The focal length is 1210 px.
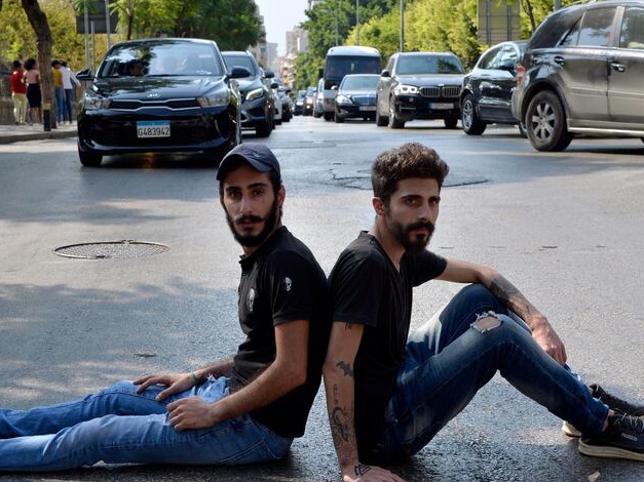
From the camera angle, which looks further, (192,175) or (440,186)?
(192,175)

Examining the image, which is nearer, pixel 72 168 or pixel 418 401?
pixel 418 401

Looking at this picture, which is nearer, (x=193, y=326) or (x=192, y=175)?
(x=193, y=326)

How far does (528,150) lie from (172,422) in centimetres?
1402

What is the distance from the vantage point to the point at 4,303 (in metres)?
6.49

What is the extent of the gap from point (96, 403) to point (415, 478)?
1078 mm

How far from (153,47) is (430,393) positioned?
1346cm

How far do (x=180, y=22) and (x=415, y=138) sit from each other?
48.2 m

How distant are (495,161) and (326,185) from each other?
340cm

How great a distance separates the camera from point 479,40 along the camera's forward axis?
127ft

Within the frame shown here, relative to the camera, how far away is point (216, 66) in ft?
52.8

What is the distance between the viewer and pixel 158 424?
3.76 metres

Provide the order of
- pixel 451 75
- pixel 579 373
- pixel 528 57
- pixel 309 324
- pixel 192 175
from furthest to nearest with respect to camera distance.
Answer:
pixel 451 75 > pixel 528 57 > pixel 192 175 > pixel 579 373 > pixel 309 324

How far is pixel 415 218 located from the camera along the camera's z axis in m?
3.56

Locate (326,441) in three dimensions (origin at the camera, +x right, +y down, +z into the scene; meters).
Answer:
(0.01, 0.68, 4.10)

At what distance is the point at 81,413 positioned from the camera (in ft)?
13.0

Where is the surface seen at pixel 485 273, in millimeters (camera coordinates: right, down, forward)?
(563, 112, 4163)

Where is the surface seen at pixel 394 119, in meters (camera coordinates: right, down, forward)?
(1.63, -2.72, 26.89)

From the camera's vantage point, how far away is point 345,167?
1485cm

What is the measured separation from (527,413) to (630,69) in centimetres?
1087

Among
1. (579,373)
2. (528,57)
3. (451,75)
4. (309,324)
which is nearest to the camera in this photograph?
(309,324)

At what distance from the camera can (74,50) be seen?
78734mm

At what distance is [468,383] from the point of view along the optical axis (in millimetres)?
3731
